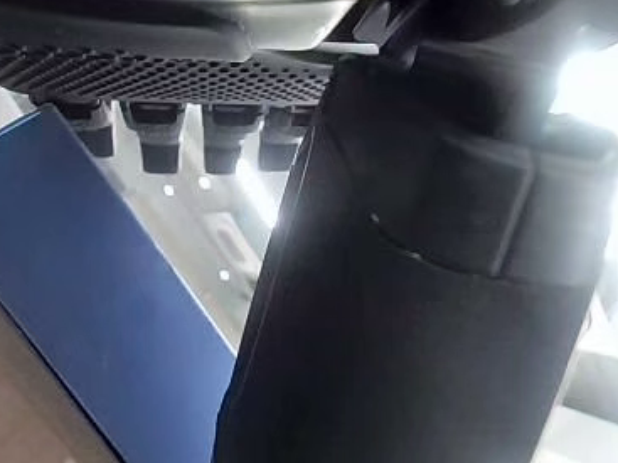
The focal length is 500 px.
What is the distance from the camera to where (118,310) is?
102 millimetres

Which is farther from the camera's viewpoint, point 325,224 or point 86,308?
point 86,308

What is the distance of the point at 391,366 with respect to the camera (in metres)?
0.051

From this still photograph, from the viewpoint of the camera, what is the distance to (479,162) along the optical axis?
46 millimetres

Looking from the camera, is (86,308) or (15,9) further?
(86,308)

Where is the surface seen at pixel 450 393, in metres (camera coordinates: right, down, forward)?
(0.014, 0.016, 0.051)

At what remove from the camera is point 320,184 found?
0.179 ft

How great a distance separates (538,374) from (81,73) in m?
0.080

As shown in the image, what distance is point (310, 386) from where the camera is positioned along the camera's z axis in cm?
5.4

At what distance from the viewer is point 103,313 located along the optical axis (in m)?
0.101

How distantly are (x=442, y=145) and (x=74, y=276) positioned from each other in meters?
0.082

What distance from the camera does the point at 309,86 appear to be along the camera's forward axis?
3.86 inches

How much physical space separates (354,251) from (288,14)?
0.025 metres

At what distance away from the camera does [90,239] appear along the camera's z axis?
0.335 feet

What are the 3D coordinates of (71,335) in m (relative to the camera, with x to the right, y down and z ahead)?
(-0.049, 0.021, 0.097)

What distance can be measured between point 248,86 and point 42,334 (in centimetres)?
6.3

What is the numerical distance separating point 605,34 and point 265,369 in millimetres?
51

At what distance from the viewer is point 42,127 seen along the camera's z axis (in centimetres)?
10.2

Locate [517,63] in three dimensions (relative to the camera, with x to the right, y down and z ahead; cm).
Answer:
(1.9, -1.5, 5.0)
